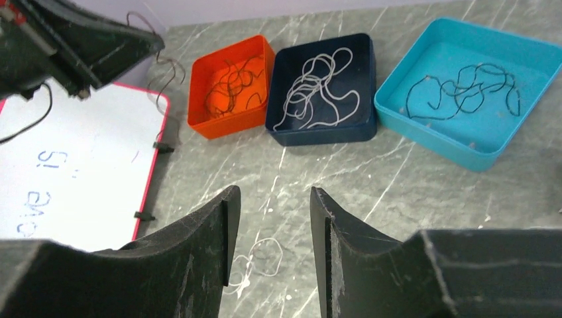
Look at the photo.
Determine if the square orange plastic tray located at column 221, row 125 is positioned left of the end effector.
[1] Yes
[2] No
1
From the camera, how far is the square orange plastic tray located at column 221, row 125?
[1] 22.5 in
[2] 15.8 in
1
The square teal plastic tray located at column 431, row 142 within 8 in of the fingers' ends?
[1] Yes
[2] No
2
